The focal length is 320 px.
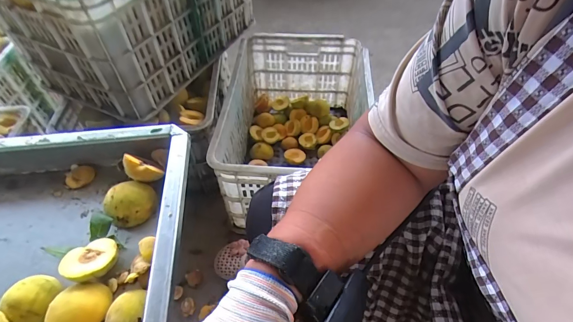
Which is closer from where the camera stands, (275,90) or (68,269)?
(68,269)

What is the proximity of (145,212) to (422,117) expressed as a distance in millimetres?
340

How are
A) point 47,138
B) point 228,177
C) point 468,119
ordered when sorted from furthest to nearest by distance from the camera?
point 228,177, point 47,138, point 468,119

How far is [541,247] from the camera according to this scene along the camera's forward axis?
0.199 meters

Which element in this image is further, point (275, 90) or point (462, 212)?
point (275, 90)

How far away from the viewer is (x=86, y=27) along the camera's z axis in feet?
1.752

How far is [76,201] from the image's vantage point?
438 millimetres

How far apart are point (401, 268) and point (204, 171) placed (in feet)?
1.986

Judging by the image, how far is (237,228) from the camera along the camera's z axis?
86.0 cm

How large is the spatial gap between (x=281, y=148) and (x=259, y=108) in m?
0.196

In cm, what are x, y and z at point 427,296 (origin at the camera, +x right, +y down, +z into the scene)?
(15.8, 15.1, 36.1)

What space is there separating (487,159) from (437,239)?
146 millimetres

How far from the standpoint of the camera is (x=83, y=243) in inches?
15.64

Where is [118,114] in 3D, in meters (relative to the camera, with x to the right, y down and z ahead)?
(-0.371, -0.101, 0.714)

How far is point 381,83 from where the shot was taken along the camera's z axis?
1.475 metres

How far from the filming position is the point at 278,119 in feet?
3.757

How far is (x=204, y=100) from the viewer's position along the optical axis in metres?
0.826

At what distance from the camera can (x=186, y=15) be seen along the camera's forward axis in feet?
2.272

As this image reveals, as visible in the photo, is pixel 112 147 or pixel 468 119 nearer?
pixel 468 119

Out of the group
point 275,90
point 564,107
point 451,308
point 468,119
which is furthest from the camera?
point 275,90

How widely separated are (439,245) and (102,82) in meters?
0.648

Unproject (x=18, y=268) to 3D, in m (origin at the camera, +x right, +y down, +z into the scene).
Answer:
(-0.316, 0.126, 0.381)

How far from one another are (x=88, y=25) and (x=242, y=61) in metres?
0.423
